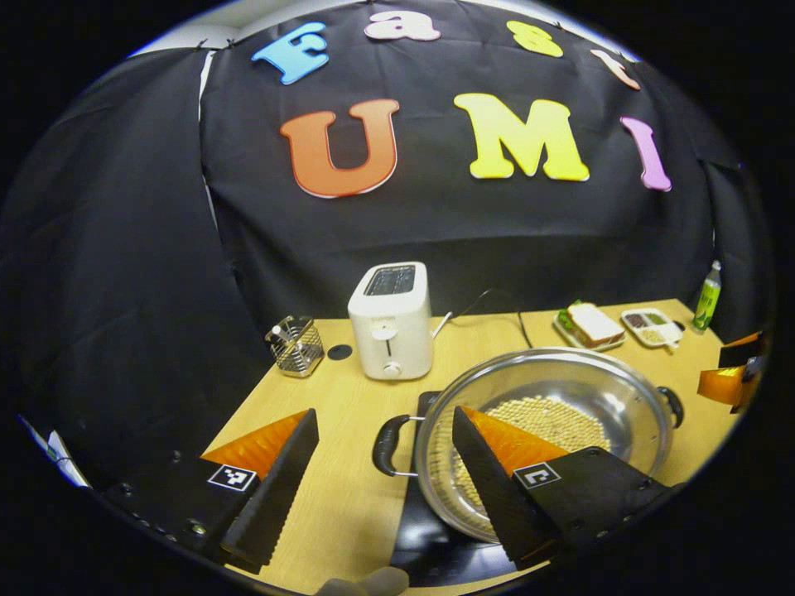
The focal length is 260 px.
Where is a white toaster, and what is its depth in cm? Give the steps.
Pixel: (392, 319)
Opposite edges: (353, 327), (430, 318)
Apparent span = √((430 - 353)² + (327 - 318)²) = 78 px
True span ≈ 11.7 cm
Distance from the camera = focal length × true span / apparent span = 260 × 11.7 / 78 = 39.0 cm
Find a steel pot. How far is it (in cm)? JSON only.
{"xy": [590, 389], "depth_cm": 24.3}
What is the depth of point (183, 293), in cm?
52.7
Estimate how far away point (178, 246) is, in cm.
50.1
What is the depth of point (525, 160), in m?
0.489
